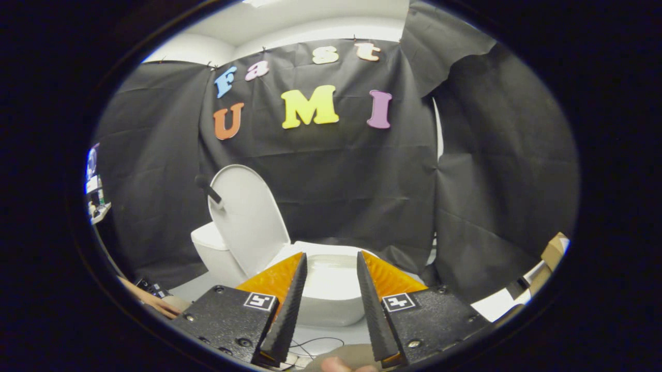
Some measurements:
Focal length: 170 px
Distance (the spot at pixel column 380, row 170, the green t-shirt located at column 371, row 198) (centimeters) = Can't see any green t-shirt
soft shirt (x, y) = Not in frame
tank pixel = column 209, row 243
